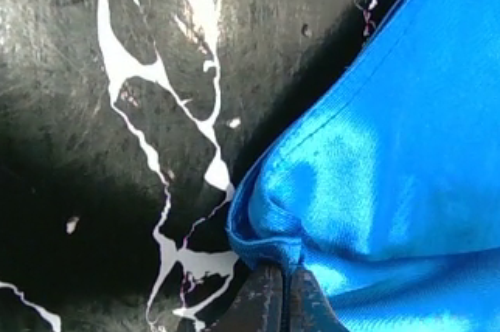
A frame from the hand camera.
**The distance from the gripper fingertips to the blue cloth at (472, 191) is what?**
8.1 centimetres

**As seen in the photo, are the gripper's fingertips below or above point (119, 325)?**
above

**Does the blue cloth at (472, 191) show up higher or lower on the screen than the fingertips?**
higher

